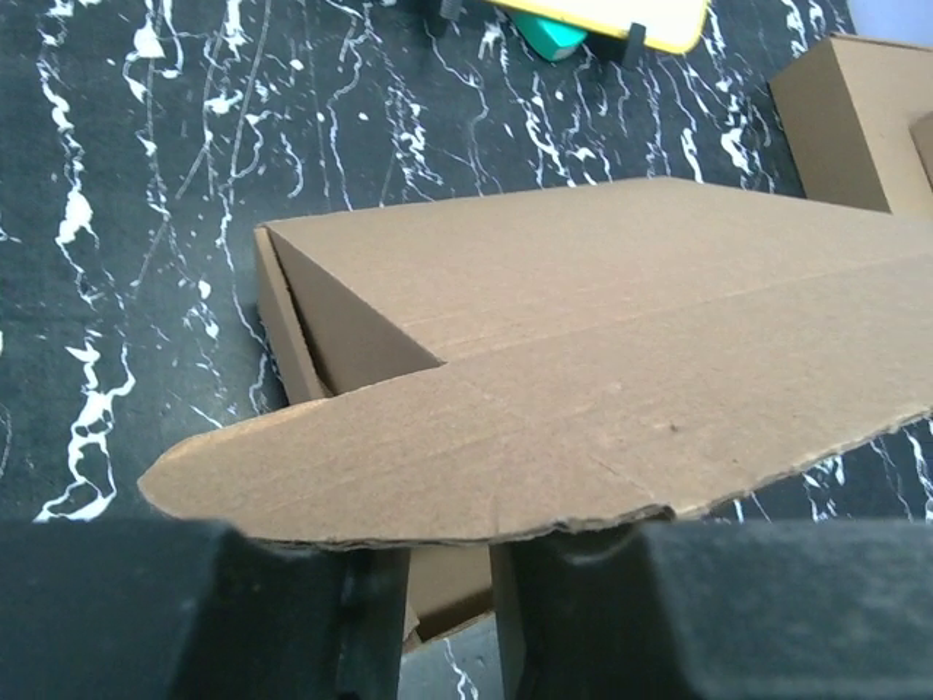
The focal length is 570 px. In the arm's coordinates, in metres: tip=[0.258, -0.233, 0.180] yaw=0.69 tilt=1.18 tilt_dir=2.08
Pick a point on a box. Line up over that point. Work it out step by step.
Box: at (580, 358)
Where the gripper would land: (449, 426)
Error right in the picture: about 0.006 m
Error up in the picture: about 0.008 m
Picture right, in the arm's axes = (cos(yaw), sin(yaw)) = (cos(0.69), sin(0.69)) = (0.771, 0.637)
Picture up, in the arm's axes = (-sin(yaw), cos(yaw)) = (-0.637, 0.771)
Move = error right * picture right + error up * picture up = 0.006 * (0.771, 0.637) + 0.008 * (-0.637, 0.771) = (0.000, 0.010) m
New position = tip + move = (0.258, -0.233) + (0.000, 0.010) = (0.258, -0.223) m
Distance to move = sqrt(0.000^2 + 0.010^2) = 0.010 m
Already lined up (within 0.02 m)? 0.010 < 0.02, so yes
